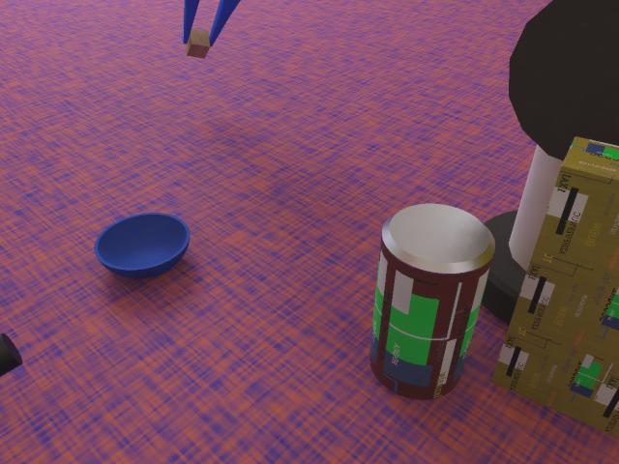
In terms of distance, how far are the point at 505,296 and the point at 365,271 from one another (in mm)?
120

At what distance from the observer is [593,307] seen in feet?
0.98

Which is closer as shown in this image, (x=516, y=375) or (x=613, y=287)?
(x=613, y=287)

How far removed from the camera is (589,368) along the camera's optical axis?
0.32 metres

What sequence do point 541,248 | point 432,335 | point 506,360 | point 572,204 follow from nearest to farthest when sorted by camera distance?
point 572,204 → point 541,248 → point 432,335 → point 506,360

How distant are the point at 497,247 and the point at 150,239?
0.31 metres

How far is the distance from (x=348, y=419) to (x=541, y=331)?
0.14m

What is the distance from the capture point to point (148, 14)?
1.13m

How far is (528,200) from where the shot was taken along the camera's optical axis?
39.6cm

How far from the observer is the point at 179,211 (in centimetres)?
54.2

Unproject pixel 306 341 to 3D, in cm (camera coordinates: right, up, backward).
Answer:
(-0.3, -8.4, -40.3)

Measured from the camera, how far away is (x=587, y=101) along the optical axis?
12.17 inches

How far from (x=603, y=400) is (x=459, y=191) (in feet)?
0.93

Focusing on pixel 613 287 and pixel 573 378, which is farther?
pixel 573 378

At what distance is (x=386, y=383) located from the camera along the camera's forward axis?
362 mm

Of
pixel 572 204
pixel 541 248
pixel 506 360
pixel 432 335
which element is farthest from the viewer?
pixel 506 360

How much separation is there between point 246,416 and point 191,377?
0.171 ft

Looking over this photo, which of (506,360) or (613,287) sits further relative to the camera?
(506,360)

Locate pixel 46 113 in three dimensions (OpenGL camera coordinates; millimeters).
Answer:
(-362, 164, -731)

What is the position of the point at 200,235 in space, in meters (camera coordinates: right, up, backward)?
(-0.105, -0.003, -0.509)

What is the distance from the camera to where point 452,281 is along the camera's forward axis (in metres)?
0.29

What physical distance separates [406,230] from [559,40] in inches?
5.55

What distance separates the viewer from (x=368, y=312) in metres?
0.43
